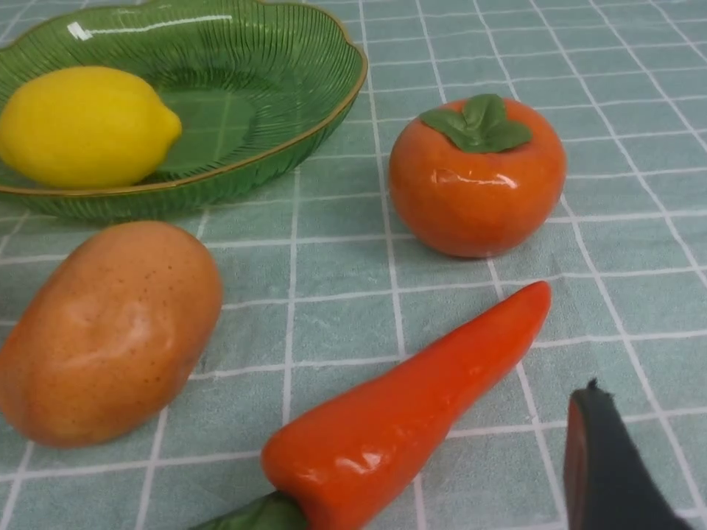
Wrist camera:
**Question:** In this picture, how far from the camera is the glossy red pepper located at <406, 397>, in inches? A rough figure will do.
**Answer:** approx. 9 inches

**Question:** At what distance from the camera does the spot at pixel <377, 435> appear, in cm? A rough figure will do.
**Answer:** approx. 22 centimetres

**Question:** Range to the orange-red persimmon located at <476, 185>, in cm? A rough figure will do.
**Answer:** approx. 28 centimetres

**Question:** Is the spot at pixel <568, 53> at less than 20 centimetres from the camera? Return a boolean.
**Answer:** false

